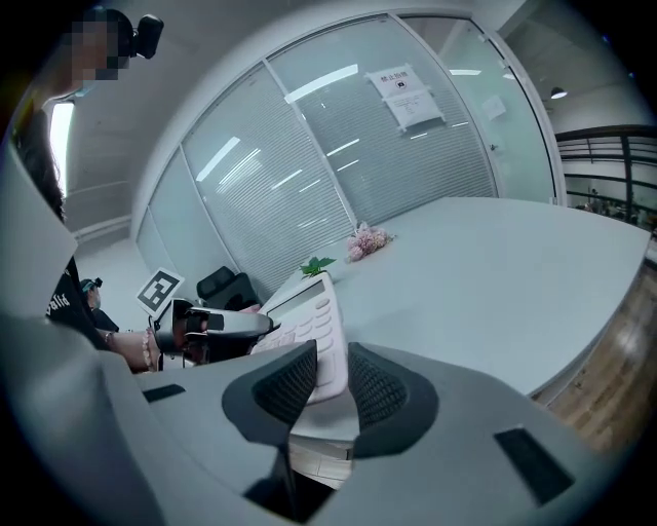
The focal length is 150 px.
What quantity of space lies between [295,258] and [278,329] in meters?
1.05

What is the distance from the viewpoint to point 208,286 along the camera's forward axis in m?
1.13

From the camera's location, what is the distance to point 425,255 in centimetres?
34.3

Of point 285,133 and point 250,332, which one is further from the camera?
point 285,133

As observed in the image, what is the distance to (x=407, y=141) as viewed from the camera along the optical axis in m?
0.79

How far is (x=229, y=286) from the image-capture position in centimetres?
113.4

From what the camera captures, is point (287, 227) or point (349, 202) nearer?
point (349, 202)

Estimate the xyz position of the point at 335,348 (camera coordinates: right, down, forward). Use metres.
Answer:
(0.003, 0.066, 0.113)

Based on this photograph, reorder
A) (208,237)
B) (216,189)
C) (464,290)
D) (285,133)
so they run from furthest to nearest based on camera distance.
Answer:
(208,237) → (216,189) → (285,133) → (464,290)

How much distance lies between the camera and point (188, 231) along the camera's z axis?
50.91 inches

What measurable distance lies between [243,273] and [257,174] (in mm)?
836

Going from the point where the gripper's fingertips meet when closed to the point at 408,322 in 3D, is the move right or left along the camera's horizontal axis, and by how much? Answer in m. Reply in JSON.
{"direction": "right", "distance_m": 0.117}

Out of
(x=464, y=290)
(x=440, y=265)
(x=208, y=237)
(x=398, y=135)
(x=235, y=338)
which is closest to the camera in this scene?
(x=235, y=338)

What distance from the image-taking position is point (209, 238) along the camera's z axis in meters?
1.27

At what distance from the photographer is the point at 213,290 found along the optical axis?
3.728 ft

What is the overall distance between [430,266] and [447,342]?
18.8 centimetres

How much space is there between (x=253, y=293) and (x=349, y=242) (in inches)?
41.01

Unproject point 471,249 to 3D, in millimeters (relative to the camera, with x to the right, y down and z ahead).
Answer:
(297, -34, 261)

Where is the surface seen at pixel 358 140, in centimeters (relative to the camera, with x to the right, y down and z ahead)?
(17.8, -80.6, 83.7)

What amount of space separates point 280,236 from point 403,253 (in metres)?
0.96

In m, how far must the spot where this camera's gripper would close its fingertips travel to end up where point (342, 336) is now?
0.02

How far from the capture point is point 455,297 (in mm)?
191

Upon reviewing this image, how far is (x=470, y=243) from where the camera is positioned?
278 millimetres

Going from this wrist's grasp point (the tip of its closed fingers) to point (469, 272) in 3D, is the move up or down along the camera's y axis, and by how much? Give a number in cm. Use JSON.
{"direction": "up", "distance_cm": 4.0}

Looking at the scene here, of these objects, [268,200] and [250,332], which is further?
[268,200]

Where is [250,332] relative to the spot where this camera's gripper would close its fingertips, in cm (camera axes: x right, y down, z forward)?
(-8.6, 2.6, 5.5)

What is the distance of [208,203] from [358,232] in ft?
4.66
